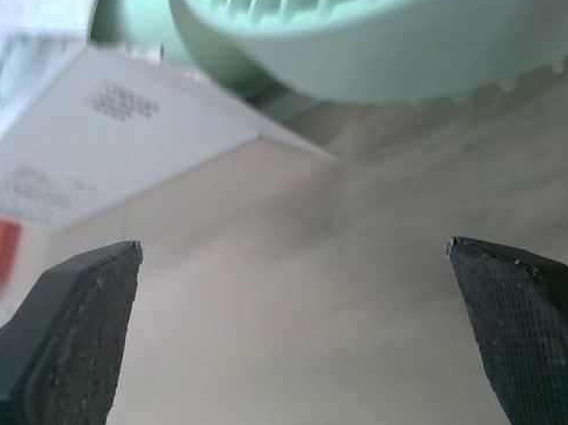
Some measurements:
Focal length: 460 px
The spot at pixel column 402, row 231 lies at roughly 5.7 inches from the camera.
With the spot at pixel column 57, row 352 set to zero depth, the spot at pixel column 269, row 127 sits at 5.1 inches.
The distance between the camera and the spot at pixel column 308, row 322 comes out to 6.3 inches.
In camera coordinates, the spot at pixel column 523, row 107 has a depth of 5.1 inches.
The Euclidean distance from the spot at pixel column 57, row 352 to the spot at pixel column 504, row 224 measures 4.4 inches.
